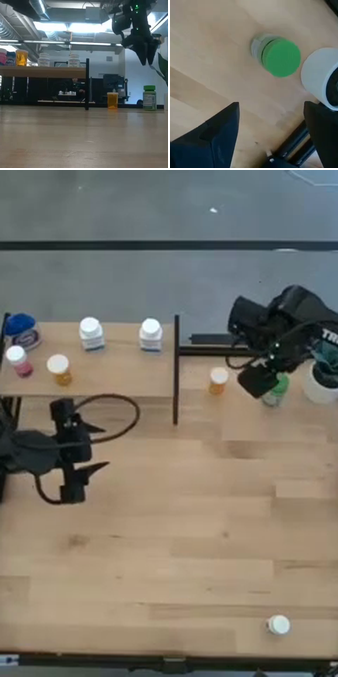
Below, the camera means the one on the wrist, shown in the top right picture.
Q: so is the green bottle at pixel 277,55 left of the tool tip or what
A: no
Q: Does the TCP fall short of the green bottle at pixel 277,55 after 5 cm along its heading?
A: yes
